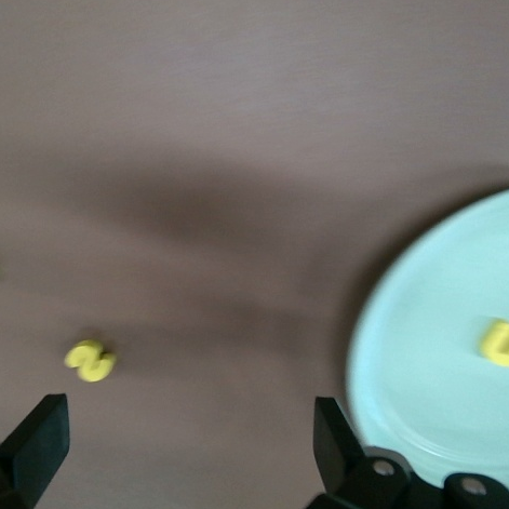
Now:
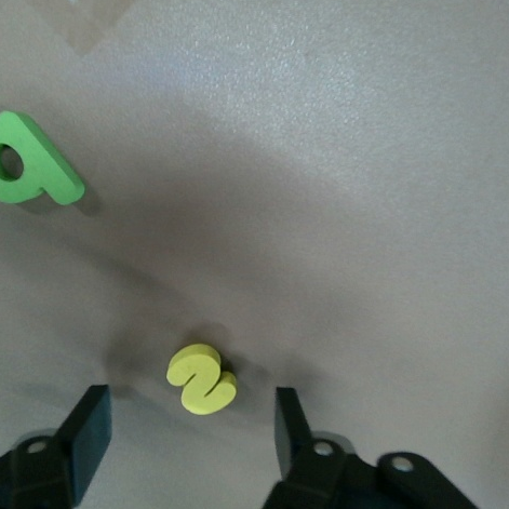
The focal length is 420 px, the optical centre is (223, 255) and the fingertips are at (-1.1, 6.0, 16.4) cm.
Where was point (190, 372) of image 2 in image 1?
[80, 357]
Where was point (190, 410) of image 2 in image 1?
[86, 379]
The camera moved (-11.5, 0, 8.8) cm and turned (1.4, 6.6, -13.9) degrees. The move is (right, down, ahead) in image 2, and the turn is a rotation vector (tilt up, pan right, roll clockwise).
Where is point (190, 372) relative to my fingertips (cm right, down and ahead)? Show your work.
In image 1: (80, 357)
Lens distortion: small
With the camera's turn undone = (80, 357) rotated by (-1.4, -6.6, 13.9) degrees = (0, 328)
Disparity in x = 0 − 190 = -190 px
Pixels from centre = 0 − 223 = -223 px
Depth = (focal length × move right − pixels from centre × move ahead) / disparity = (420 × (-11.5) − (-223) × 8.8) / (-190) = (-4830 − (-1962.4)) / (-190) = -2867.6 / (-190) = 15.1 cm
Right of the camera = (x − centre x) × depth / focal length = (190 − 223) × 15.1 / 420 = -1.2 cm
Down from the camera = (y − centre y) × depth / focal length = (372 − 255) × 15.1 / 420 = 4.2 cm
Offset = (right, down, depth) − fingertips = (-1.2, 4.2, 15.1) − (-1.1, 6.0, 16.4) = (-0.1, -1.8, -1.3) cm
Between the fingers? no
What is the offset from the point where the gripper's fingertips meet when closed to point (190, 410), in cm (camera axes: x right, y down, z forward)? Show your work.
In image 1: (86, 379)
Lens distortion: small
With the camera's turn undone = (86, 379) rotated by (-1.4, -6.6, 13.9) degrees = (0, 352)
Disparity in x = 0 − 190 = -190 px
Pixels from centre = 0 − 223 = -223 px
Depth = (focal length × move right − pixels from centre × move ahead) / disparity = (420 × (-11.5) − (-223) × 8.8) / (-190) = (-4830 − (-1962.4)) / (-190) = -2867.6 / (-190) = 15.1 cm
Right of the camera = (x − centre x) × depth / focal length = (190 − 223) × 15.1 / 420 = -1.2 cm
Down from the camera = (y − centre y) × depth / focal length = (410 − 255) × 15.1 / 420 = 5.6 cm
Offset = (right, down, depth) − fingertips = (-1.2, 5.6, 15.1) − (-1.1, 6.0, 16.4) = (-0.1, -0.4, -1.3) cm
Between the fingers? yes
